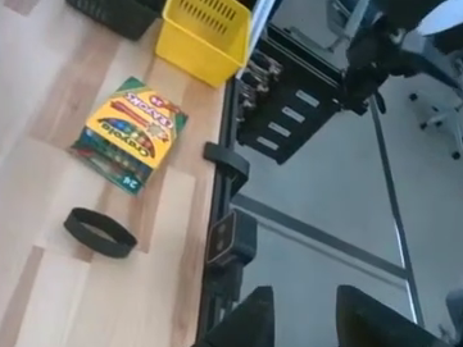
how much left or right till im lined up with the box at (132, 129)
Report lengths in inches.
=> 5.6 to the left
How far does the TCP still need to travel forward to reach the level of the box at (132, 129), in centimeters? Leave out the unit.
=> 30.6
